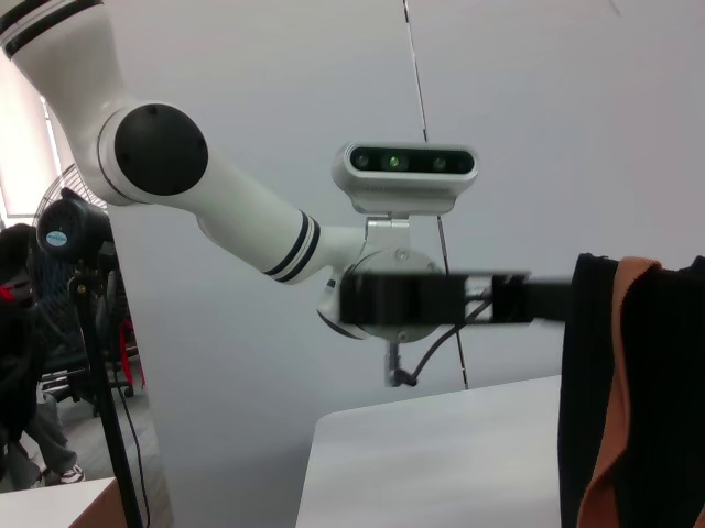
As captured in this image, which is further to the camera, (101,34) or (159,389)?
(159,389)

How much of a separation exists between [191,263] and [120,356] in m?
1.06

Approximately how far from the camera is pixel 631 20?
764 millimetres

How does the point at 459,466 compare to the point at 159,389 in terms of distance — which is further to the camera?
the point at 159,389

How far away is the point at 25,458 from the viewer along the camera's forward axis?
2.29m

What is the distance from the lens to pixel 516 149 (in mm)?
779

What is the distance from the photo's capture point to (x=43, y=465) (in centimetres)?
233.1

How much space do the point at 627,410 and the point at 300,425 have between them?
567mm

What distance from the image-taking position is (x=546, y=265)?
80.0 centimetres

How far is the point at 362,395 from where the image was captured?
81.9 cm

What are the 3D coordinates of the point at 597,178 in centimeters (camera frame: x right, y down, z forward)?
(27.8, -10.2, 78.7)

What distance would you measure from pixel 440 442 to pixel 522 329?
0.663ft

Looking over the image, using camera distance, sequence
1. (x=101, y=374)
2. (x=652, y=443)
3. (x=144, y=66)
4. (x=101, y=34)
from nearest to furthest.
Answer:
(x=652, y=443) → (x=101, y=34) → (x=144, y=66) → (x=101, y=374)

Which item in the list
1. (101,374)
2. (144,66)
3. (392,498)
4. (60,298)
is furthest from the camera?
(60,298)

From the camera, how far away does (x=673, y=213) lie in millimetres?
795

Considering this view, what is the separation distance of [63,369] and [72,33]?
8.386ft

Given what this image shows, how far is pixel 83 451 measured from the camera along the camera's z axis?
8.095 ft

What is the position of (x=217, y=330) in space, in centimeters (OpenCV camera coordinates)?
(-17.2, 7.9, 80.7)

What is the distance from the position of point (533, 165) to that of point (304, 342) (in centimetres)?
34.4

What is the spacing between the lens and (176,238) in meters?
0.79

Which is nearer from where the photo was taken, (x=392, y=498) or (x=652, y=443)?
(x=652, y=443)

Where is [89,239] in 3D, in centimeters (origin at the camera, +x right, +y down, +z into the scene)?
(-54.6, -5.3, 135.8)

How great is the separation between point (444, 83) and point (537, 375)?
368 mm
